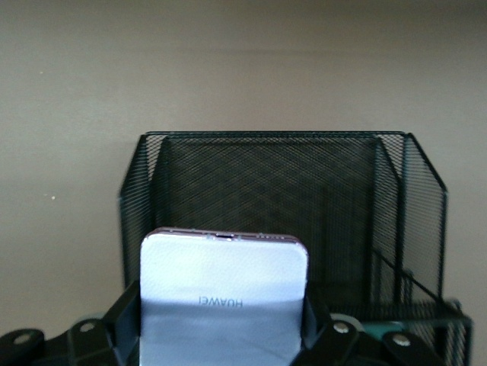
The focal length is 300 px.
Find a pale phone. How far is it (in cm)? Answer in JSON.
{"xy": [224, 298], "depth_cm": 13.6}
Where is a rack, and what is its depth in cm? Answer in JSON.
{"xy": [265, 184], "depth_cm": 34.0}
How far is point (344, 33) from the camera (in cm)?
33.0
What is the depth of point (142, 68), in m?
0.325
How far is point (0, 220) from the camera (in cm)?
33.4
